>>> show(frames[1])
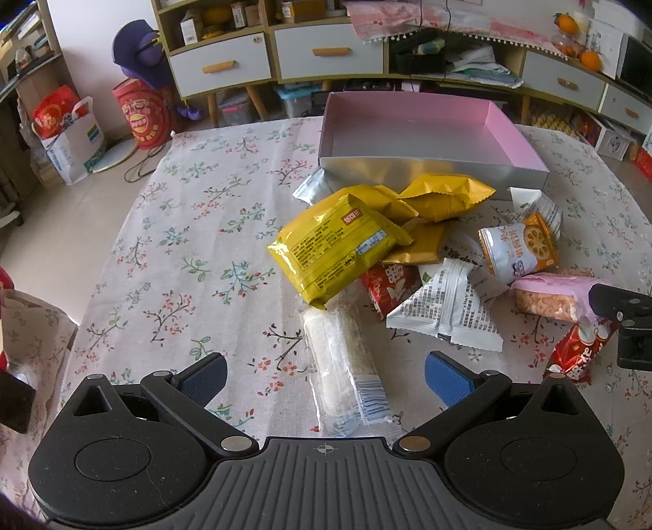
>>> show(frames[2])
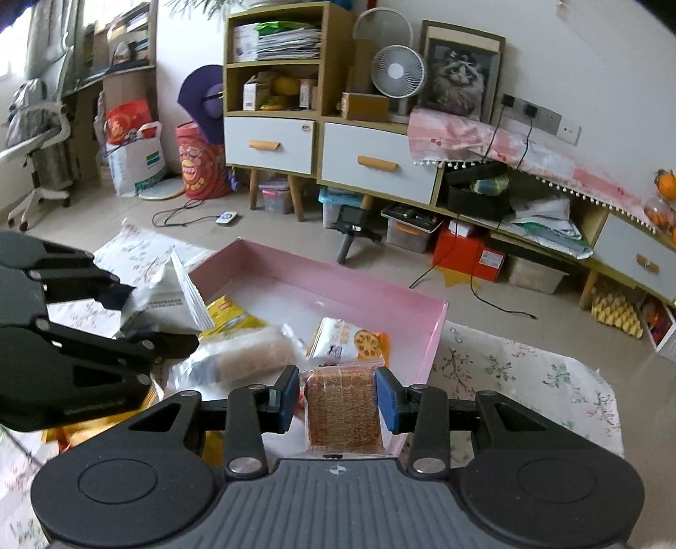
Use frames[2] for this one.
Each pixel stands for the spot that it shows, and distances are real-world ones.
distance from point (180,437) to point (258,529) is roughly 3.4 cm
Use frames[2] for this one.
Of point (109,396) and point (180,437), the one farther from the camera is point (109,396).
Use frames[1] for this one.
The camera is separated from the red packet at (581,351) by 15.2 cm.
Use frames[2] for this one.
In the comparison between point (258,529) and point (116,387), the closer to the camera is point (258,529).
